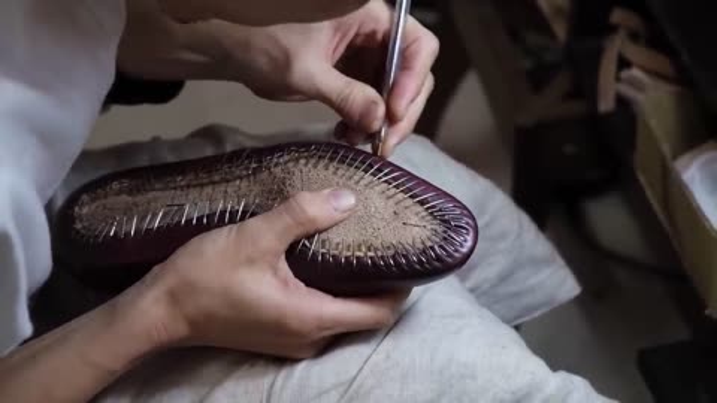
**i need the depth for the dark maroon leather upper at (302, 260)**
Close to 1.103 metres.

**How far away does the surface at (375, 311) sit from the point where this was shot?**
Around 1.106 metres.

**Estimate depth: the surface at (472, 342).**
I'd say 1.110 metres.

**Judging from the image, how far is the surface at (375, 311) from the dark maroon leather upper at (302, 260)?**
0.058 metres or so.

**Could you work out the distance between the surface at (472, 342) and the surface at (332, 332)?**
I'd say 0.092 metres.

